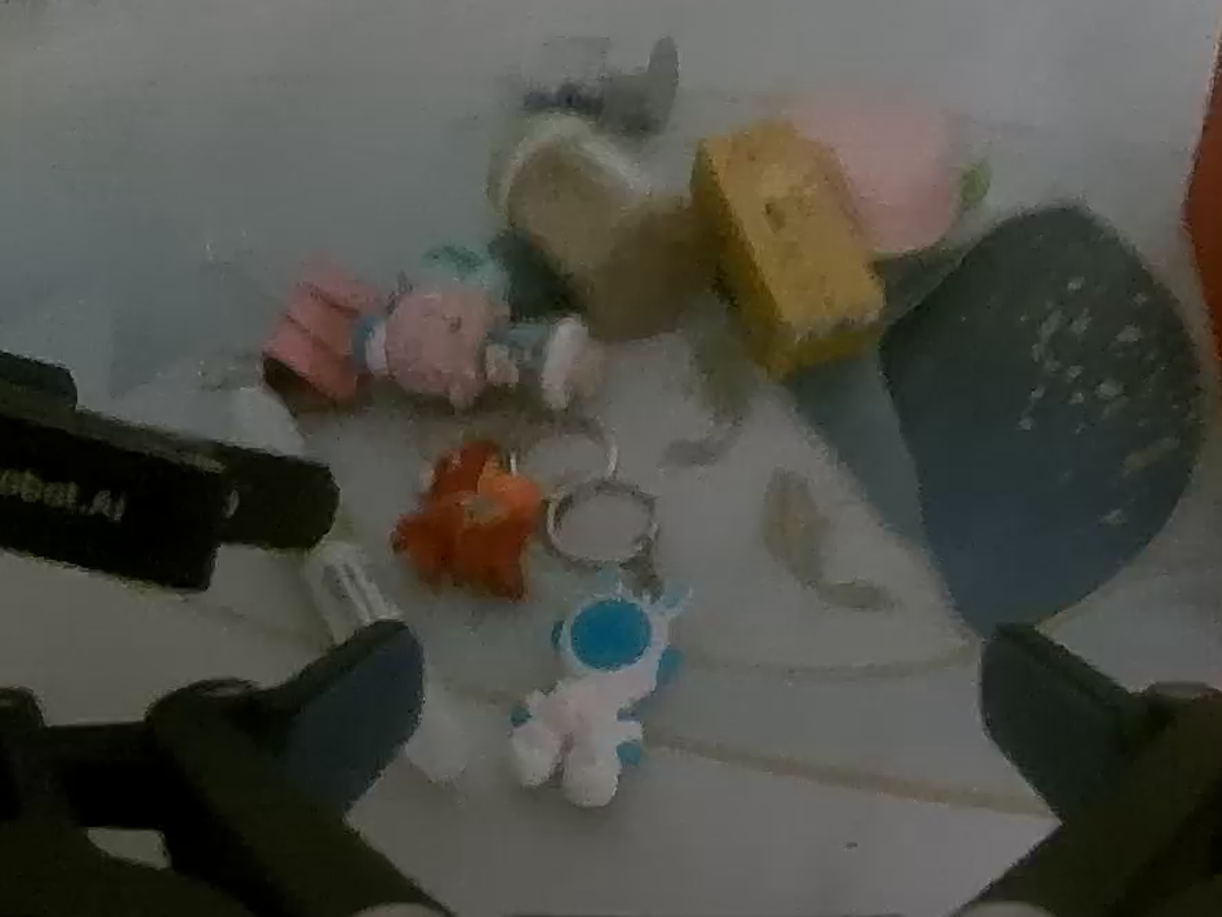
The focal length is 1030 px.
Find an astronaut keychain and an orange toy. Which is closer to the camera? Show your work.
Astronaut keychain: at (589, 681), depth ≈ 21.0 cm
Orange toy: at (466, 517), depth ≈ 24.3 cm
Compare the depths: 21.0 < 24.3
Closer: astronaut keychain
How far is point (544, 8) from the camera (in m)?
0.460
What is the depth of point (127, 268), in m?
0.339
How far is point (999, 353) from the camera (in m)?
0.291
